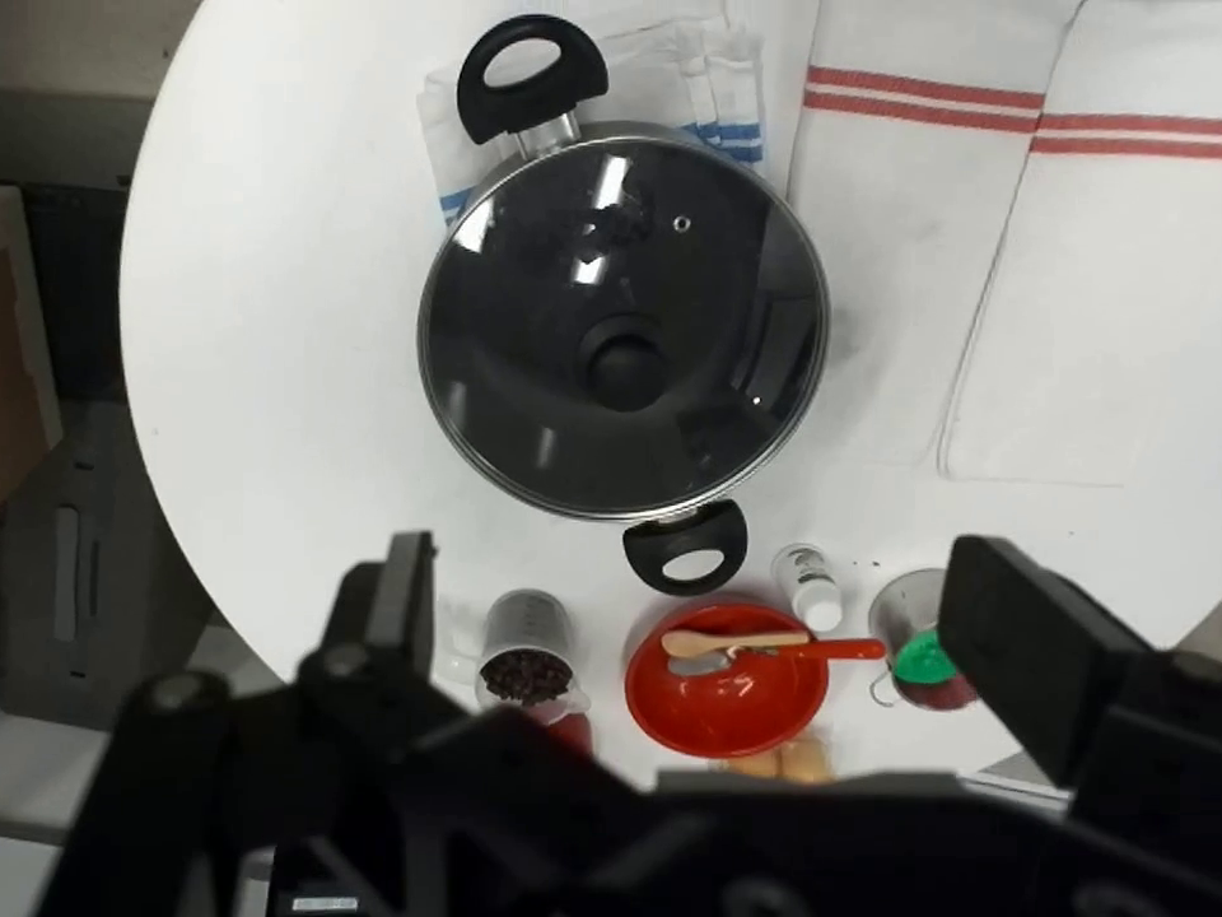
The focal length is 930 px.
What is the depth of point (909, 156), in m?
0.612
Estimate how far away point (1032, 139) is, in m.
0.604
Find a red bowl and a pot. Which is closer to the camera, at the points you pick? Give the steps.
Red bowl: pixel (713, 715), depth ≈ 83.0 cm
Pot: pixel (574, 80), depth ≈ 50.9 cm
Depths: 50.9 < 83.0
Closer to the camera: pot
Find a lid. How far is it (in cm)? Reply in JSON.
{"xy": [546, 420], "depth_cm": 60.3}
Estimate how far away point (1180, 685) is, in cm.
11.3
